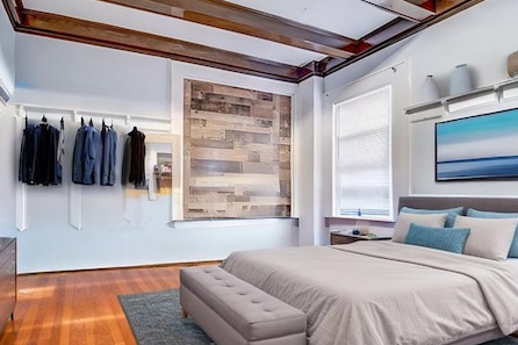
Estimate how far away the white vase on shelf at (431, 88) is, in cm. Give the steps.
Endpoints: (427, 74), (432, 101)
True span ≈ 30.8 cm
Span in pixels = √((432 - 427)² + (101 - 74)²) = 27 px
Focal length ≈ 330 px
Depth = focal length · true span / span in pixels = 330 · 30.8 / 27 = 376.4 cm
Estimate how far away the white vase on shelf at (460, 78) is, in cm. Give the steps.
Endpoints: (460, 64), (460, 94)
True span ≈ 31.3 cm
Span in pixels = 94 - 64 = 30 px
Depth = focal length · true span / span in pixels = 330 · 31.3 / 30 = 344.3 cm
